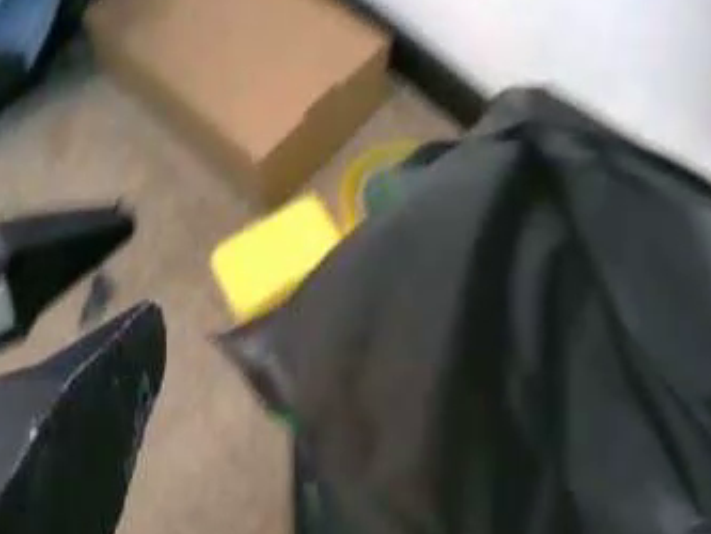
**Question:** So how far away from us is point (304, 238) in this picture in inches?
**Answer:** Approximately 25.9 in.

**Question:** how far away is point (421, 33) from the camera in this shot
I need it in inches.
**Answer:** Roughly 30.4 in from the viewpoint.

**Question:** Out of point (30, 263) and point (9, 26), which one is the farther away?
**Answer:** Point (9, 26).

